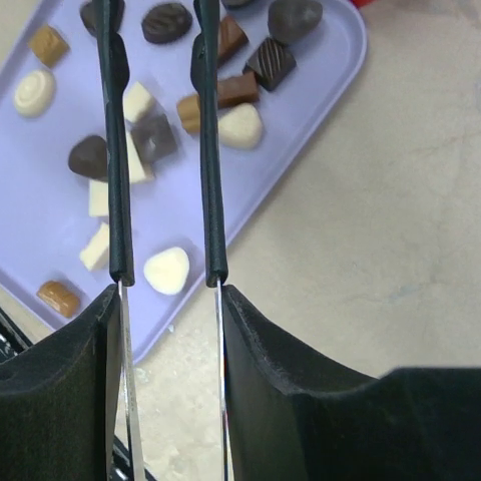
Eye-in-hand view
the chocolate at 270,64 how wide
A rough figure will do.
0.03 metres
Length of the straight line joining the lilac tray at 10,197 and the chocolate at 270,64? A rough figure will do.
0.22 metres
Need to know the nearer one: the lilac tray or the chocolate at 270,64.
the chocolate
